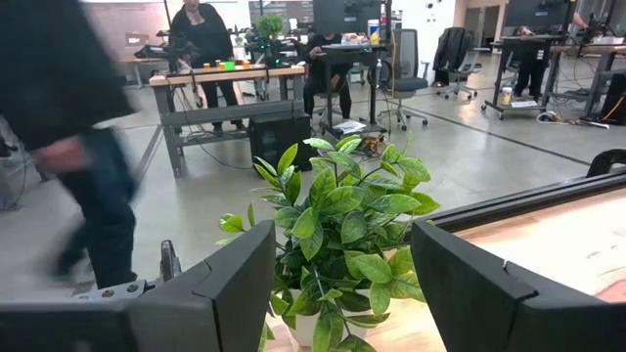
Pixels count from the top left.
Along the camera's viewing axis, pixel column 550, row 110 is 3.3 m out.
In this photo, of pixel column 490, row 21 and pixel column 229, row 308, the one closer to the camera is pixel column 229, row 308.
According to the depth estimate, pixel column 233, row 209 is 2.0 m from the camera.
